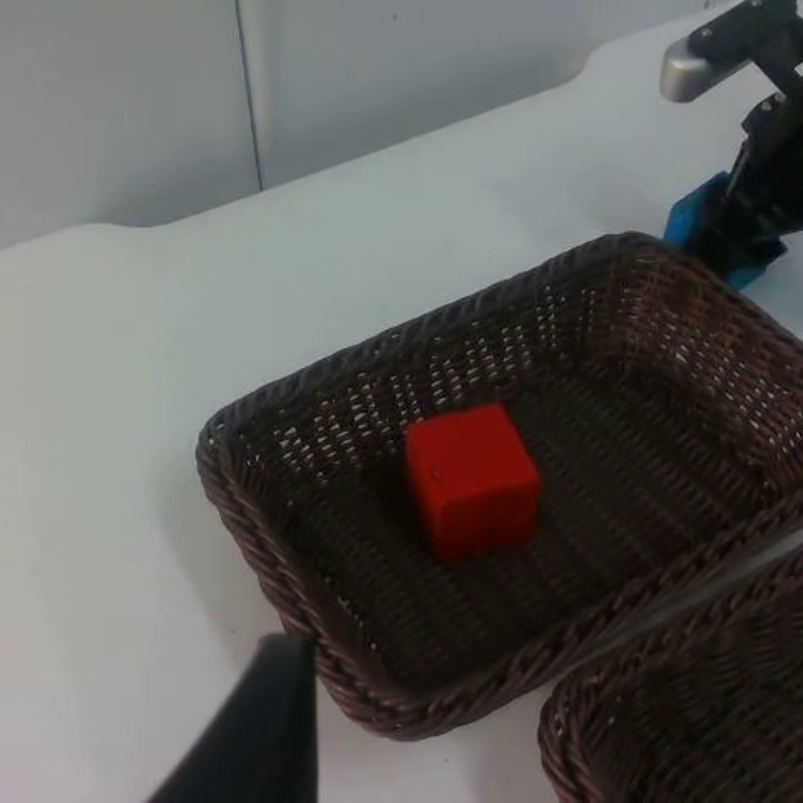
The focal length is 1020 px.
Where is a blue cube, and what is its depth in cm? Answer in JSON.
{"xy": [685, 219], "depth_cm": 61.1}
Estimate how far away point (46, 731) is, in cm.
47.2
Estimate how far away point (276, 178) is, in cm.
75.6
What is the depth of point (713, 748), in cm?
44.5
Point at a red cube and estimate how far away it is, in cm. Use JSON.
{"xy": [472, 480], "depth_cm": 46.9}
